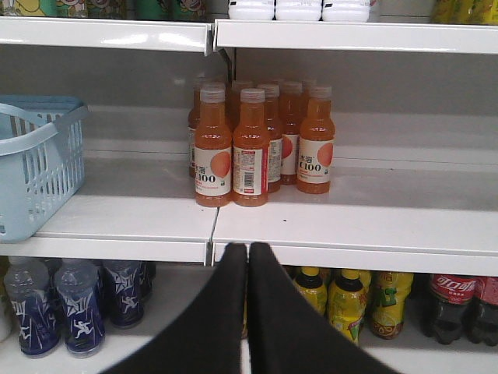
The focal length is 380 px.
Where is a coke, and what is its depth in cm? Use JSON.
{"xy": [454, 305], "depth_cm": 73.6}
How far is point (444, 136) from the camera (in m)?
0.836
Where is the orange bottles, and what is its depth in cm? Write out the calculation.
Location: (253, 148)
Edges: (250, 206), (251, 87)
Span in pixels = √((251 - 250)² + (206 - 87)²) = 119 px
Physical span ≈ 20.0 cm
Depth = focal length · physical span / span in pixels = 380 · 20.0 / 119 = 63.9 cm
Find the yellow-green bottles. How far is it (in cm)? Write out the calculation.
Location: (350, 300)
Edges: (327, 302), (366, 308)
Span in pixels = √((366 - 327)² + (308 - 302)²) = 39 px
Physical span ≈ 6.7 cm
Depth = focal length · physical span / span in pixels = 380 · 6.7 / 39 = 65.3 cm
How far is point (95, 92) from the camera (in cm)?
83.6
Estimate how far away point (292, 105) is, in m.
0.722
